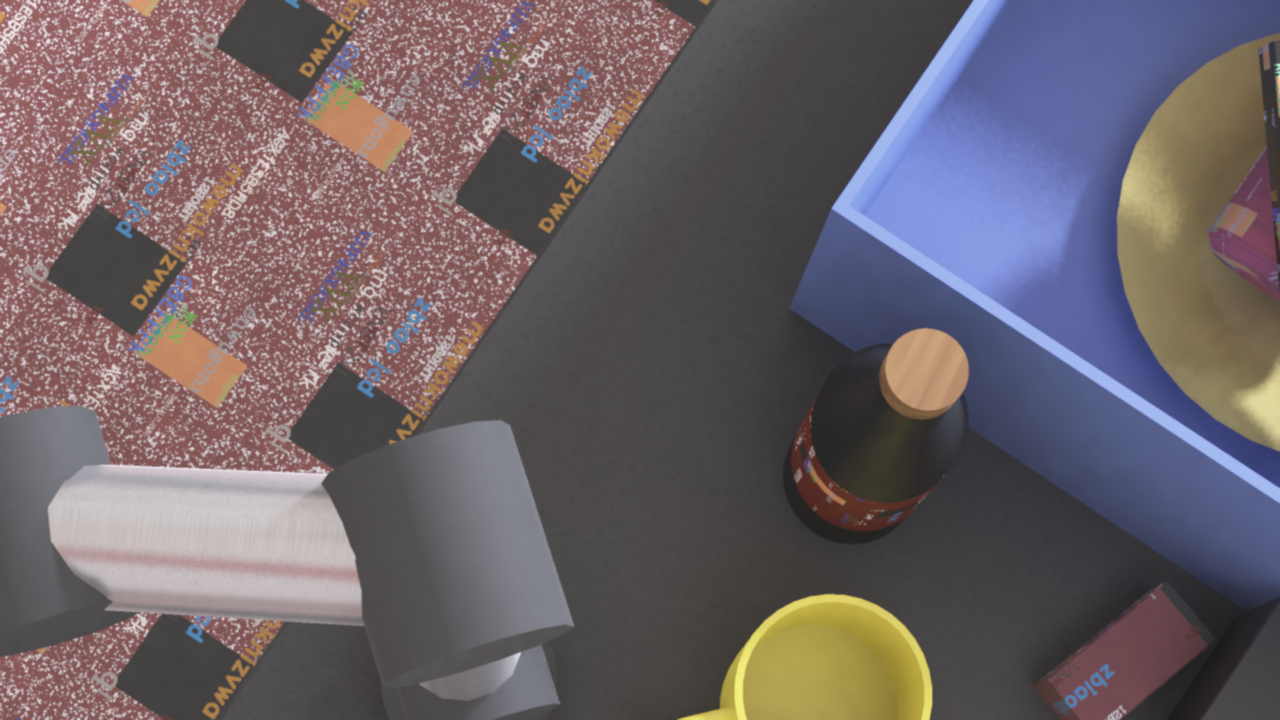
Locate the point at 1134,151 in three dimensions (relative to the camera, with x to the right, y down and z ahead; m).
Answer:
(0.219, -0.092, 1.222)

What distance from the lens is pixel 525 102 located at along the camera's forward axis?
221.8 centimetres

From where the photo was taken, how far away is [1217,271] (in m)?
1.233

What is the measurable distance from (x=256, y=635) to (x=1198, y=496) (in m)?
1.153

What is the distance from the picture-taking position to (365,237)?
2189mm

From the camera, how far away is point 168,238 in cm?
218.1

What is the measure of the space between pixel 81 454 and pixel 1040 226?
1.798 feet

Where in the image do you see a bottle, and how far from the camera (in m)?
(879,437), 1.041 m

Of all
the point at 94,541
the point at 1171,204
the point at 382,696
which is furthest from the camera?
the point at 1171,204

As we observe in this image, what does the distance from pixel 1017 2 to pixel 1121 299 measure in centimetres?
14.5

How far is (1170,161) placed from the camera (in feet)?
4.037

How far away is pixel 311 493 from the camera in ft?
2.583

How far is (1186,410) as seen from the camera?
122.3 centimetres

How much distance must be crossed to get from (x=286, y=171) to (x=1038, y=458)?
111.6 centimetres

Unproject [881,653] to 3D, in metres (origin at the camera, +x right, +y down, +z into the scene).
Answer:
(0.103, 0.126, 1.181)

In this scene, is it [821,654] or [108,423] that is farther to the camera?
[108,423]

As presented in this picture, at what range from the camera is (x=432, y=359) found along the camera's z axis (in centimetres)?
217.1

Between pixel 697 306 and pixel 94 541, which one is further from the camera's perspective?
pixel 697 306
